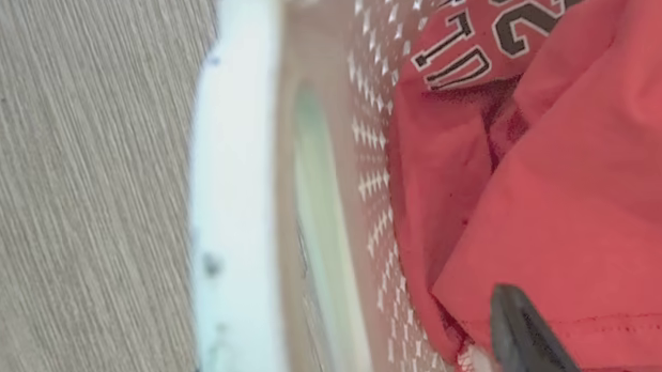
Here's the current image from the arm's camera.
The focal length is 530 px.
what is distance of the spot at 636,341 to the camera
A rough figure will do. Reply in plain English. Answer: Seen from the camera, the spot at 636,341 lies at a depth of 14 cm.
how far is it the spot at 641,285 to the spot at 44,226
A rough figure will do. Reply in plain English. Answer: A string stretched from the spot at 641,285 to the spot at 44,226 would measure 23 cm.
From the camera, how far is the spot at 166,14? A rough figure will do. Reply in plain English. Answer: The estimated depth of the spot at 166,14 from the camera is 23 cm.
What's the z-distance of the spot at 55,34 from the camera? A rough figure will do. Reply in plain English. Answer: Seen from the camera, the spot at 55,34 lies at a depth of 23 cm.
